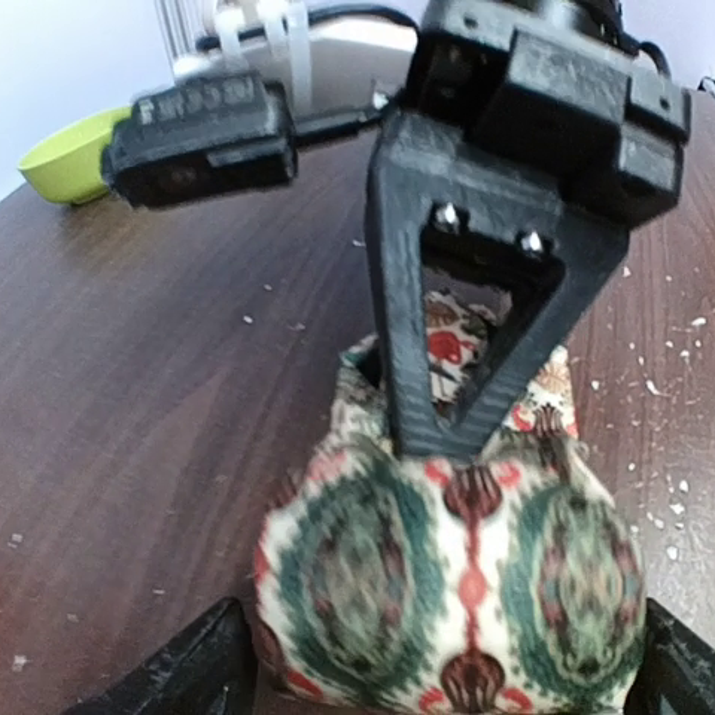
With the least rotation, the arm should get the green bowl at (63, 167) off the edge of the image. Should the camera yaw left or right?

right

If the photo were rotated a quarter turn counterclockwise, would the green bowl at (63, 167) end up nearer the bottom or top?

bottom

